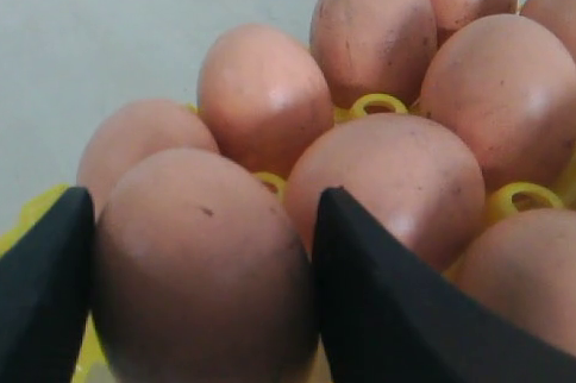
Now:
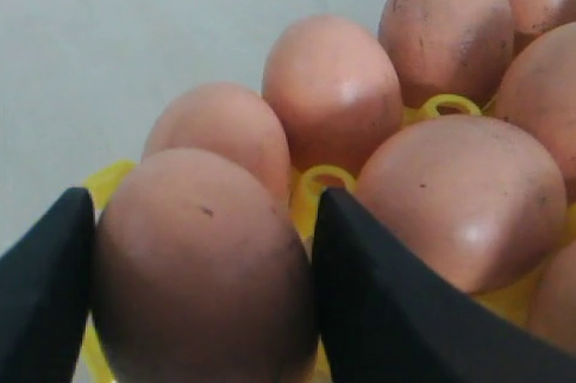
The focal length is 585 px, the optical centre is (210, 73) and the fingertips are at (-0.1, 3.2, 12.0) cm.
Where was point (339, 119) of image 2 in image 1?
[270, 126]
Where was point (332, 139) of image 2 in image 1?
[264, 146]
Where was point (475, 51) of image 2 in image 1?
[398, 50]
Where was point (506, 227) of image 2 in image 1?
[421, 220]
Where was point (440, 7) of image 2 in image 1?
[363, 10]
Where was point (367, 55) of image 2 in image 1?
[293, 61]
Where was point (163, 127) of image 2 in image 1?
[98, 146]
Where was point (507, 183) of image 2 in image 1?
[421, 178]
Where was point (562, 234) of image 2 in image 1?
[479, 222]
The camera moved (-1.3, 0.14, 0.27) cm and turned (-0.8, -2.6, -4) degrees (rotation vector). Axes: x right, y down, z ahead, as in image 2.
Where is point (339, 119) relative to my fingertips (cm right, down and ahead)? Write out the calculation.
Match in image 1: (270, 126)
Lens distortion: small
Without the rotation = (270, 126) rotated by (0.8, 2.6, 4) degrees = (293, 123)
Parallax in x = 293 − 339 = -46 px
Pixels from centre = 293 − 210 = 83 px
Depth = (focal length × move right − pixels from centre × move ahead) / parallax = (585 × (-1.3) − 83 × 0.27) / (-46) = (-760.5 − 22.41) / (-46) = -782.91 / (-46) = 17.0 cm
Right of the camera = (x − centre x) × depth / focal length = (339 − 210) × 17.0 / 585 = 3.7 cm
Down from the camera = (y − centre y) × depth / focal length = (119 − 73) × 17.0 / 585 = 1.3 cm
Offset = (right, down, depth) − fingertips = (3.7, 1.3, 17.0) − (-0.1, 3.2, 12.0) = (3.8, -1.9, 5.0) cm
Between the fingers? no
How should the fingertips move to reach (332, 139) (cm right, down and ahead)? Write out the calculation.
Match in image 1: (264, 146)
Lens distortion: small
Without the rotation = (264, 146) rotated by (0.8, 2.6, 4) degrees = (286, 143)
Parallax in x = 286 − 332 = -46 px
Pixels from centre = 286 − 210 = 76 px
Depth = (focal length × move right − pixels from centre × move ahead) / parallax = (585 × (-1.3) − 76 × 0.27) / (-46) = (-760.5 − 20.52) / (-46) = -781.02 / (-46) = 17.0 cm
Right of the camera = (x − centre x) × depth / focal length = (332 − 210) × 17.0 / 585 = 3.5 cm
Down from the camera = (y − centre y) × depth / focal length = (139 − 73) × 17.0 / 585 = 1.9 cm
Offset = (right, down, depth) − fingertips = (3.5, 1.9, 17.0) − (-0.1, 3.2, 12.0) = (3.6, -1.3, 5.0) cm
Between the fingers? no
